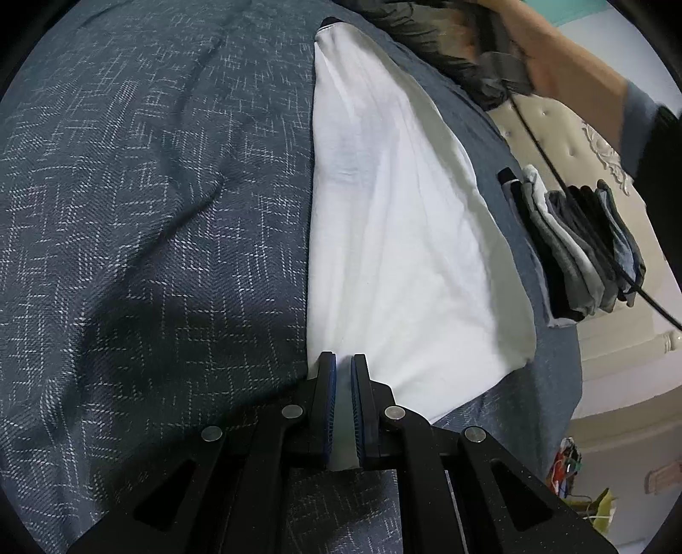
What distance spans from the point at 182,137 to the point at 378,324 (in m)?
0.14

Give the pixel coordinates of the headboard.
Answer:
[550, 127]

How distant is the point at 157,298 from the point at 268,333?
4.8cm

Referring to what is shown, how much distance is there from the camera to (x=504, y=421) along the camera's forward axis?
0.20 m

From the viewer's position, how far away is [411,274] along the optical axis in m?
0.17

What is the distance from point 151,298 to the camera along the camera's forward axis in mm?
76

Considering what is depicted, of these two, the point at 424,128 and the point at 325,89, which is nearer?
the point at 325,89

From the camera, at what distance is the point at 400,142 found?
20.2 cm

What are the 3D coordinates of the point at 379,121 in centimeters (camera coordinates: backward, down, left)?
(-19.3, -14.7, -3.0)

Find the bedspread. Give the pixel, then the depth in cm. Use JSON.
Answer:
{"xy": [148, 212], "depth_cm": 7.5}

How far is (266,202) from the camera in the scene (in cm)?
12.0

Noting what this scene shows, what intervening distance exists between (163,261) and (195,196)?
1.19 inches

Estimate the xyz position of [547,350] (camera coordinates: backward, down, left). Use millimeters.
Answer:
(-351, 105, -357)

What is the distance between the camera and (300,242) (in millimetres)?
127

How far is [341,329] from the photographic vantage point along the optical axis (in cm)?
12.5

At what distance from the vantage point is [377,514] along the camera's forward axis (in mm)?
96

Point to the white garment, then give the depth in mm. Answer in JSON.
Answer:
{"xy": [405, 256], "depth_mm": 167}

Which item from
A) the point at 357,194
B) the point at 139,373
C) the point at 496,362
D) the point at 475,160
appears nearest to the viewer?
the point at 139,373

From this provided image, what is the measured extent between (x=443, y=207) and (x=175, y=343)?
22.1 cm

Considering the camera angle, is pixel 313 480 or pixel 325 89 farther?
pixel 325 89
